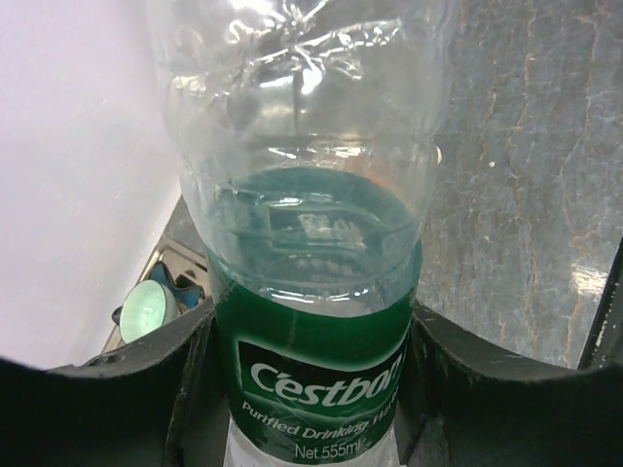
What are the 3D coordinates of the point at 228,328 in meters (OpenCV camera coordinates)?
(-0.021, 0.022, 0.091)

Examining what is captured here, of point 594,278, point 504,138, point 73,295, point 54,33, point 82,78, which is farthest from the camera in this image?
point 73,295

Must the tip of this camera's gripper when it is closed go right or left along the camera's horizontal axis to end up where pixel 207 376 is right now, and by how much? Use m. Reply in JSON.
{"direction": "left", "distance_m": 0.025}

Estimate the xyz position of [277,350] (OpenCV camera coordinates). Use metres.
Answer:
(-0.008, 0.024, 0.081)

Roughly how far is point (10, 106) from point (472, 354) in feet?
2.312

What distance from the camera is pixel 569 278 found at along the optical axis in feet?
1.320

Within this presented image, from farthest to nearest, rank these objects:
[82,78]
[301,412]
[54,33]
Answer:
[82,78] > [54,33] > [301,412]

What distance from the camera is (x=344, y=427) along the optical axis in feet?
0.301

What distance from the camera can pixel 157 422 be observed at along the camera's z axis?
0.213 feet

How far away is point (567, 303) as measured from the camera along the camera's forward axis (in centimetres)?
39.7

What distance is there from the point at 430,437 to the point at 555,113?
0.503m

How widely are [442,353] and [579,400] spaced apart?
0.037m

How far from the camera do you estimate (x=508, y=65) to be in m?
0.513

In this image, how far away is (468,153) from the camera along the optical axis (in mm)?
502

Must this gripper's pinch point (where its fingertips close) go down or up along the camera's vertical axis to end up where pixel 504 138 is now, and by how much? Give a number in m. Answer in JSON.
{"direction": "up", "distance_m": 0.142}

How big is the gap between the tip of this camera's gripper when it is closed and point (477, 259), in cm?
36.1

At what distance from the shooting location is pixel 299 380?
83mm

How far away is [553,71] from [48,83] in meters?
0.718

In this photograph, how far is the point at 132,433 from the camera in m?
0.060

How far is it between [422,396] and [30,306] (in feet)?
2.469

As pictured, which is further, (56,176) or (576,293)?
(56,176)

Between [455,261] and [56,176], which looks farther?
[56,176]

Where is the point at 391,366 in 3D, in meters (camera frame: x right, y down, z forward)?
(0.018, 0.031, 0.090)

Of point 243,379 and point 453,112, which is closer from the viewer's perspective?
point 243,379

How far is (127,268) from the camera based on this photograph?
754mm

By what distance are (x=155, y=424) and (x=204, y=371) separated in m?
0.028

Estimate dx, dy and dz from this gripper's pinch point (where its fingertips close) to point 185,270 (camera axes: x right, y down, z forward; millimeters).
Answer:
(-238, 47, 542)
